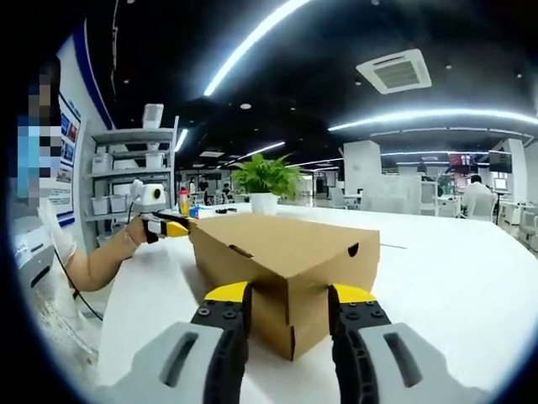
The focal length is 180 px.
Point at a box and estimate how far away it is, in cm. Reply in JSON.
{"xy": [290, 257], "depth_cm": 11.8}
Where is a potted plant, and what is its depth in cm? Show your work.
Position in the image: (264, 178)
Endpoints: (247, 193), (291, 166)
Size in pixels = sqrt((291 - 247)**2 + (193 - 166)**2) = 52 px
True size ~ 26.2 cm
Depth = focal length * true size / size in pixels = 180 * 26.2 / 52 = 90.7 cm
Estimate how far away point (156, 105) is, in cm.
177.5
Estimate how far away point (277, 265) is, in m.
0.10
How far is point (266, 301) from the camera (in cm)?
10.7
